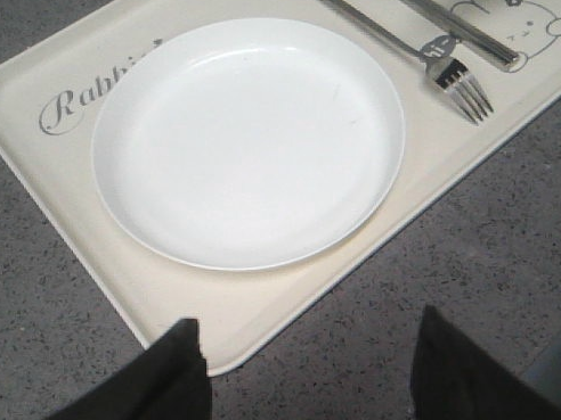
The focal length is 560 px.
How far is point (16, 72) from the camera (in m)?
0.38
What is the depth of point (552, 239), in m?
0.31
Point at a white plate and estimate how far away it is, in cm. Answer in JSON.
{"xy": [248, 145], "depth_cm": 34.6}
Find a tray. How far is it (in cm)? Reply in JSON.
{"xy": [37, 103], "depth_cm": 37.3}
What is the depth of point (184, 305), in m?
0.30
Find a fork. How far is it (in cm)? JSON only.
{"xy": [447, 73], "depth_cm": 34.7}
